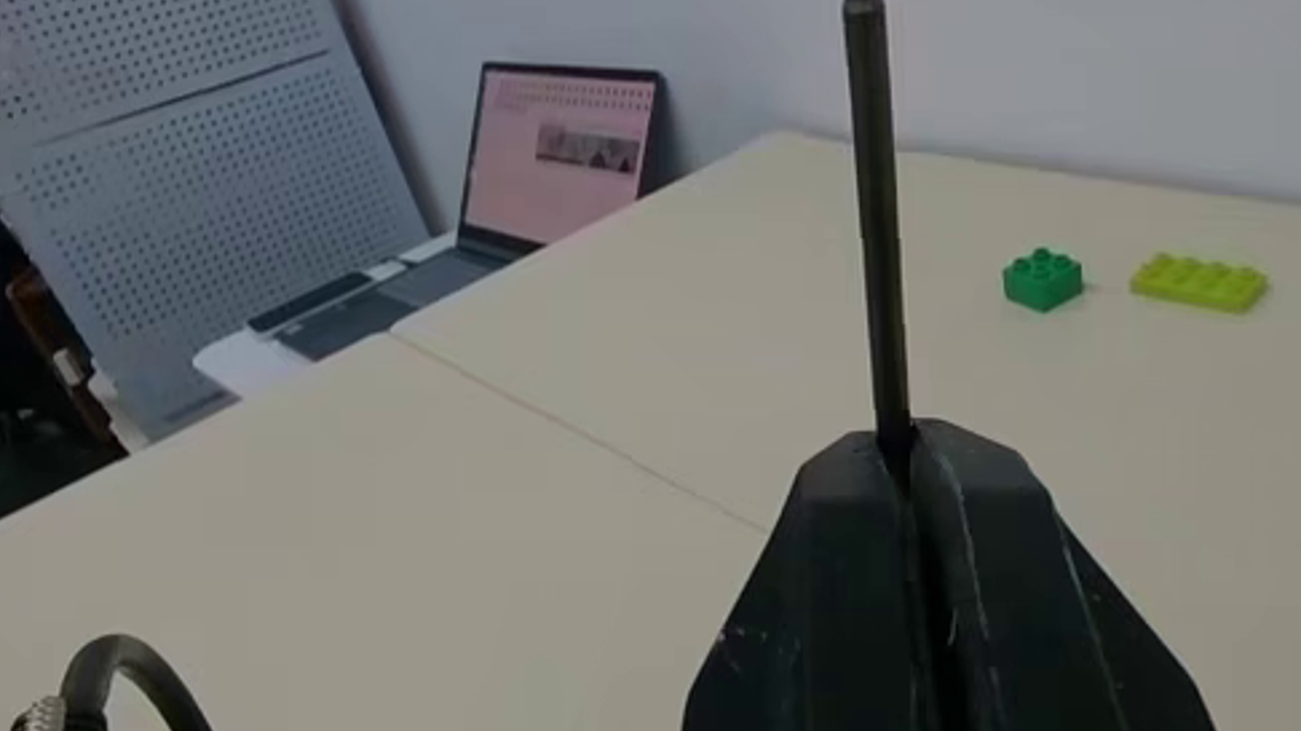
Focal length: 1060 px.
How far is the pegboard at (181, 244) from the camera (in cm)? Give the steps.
Real size ≈ 44.2 cm
Opposite edges: (71, 311), (378, 126)
Apparent size = √((378 - 71)² + (311 - 126)²) = 358 px
Distance = focal length · real size / apparent size = 1060 · 44.2 / 358 = 130.9 cm
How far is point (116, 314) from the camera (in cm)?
130.0
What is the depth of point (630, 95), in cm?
103.4
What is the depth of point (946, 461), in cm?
8.4
